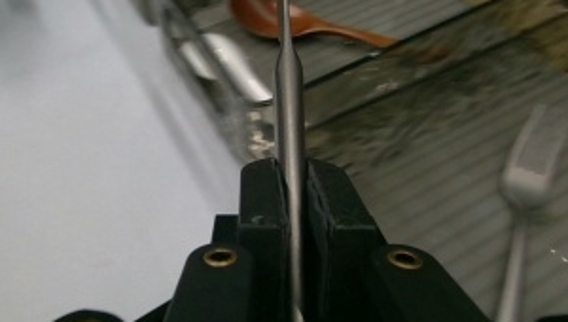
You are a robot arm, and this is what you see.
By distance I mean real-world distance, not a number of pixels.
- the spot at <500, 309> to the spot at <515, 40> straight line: 5.6 inches
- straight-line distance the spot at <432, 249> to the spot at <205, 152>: 5.8 inches
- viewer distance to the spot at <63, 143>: 10.4 inches
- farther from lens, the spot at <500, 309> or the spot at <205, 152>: The spot at <205, 152>
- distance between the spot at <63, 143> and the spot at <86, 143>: 0.6 inches
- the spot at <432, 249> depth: 9.3 inches
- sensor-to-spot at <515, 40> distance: 9.1 inches
